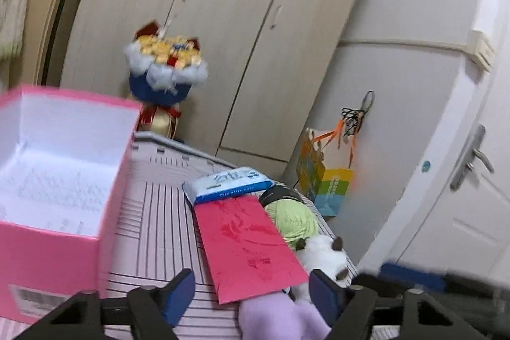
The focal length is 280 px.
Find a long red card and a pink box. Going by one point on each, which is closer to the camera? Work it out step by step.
Long red card: pixel (251, 261), depth ≈ 27.5 cm
Pink box: pixel (40, 159), depth ≈ 32.4 cm
Comparison: 27.5 < 32.4
Answer: long red card
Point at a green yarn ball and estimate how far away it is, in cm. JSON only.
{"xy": [296, 223], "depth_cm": 34.7}
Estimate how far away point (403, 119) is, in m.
0.684
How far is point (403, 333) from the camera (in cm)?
6.2
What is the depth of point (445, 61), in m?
0.530
